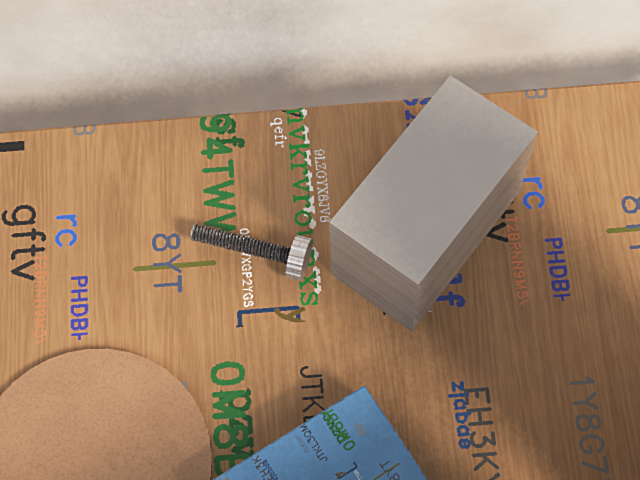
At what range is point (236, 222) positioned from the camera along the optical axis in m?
0.548

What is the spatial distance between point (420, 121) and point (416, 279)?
6.8 cm

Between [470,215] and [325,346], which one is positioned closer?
[470,215]

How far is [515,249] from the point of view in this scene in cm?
53.9

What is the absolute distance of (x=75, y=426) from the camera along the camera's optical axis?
51.2 cm

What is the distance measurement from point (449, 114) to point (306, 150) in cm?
8.7

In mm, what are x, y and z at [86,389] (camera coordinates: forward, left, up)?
(517, 99, -63)

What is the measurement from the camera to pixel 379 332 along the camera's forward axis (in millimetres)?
527

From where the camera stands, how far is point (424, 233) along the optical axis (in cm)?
47.8

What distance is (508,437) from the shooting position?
50.9cm

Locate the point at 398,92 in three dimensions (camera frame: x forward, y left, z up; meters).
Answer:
(0.670, -0.043, 0.081)

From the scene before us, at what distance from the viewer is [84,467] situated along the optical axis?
1.657 ft

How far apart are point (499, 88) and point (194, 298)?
23.4 cm

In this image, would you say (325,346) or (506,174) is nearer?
(506,174)

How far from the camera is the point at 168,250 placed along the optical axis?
544 millimetres

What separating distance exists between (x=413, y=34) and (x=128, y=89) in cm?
15.2

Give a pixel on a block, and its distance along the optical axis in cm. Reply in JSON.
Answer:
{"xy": [430, 202], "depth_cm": 48.3}

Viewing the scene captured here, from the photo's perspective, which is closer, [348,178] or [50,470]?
[50,470]
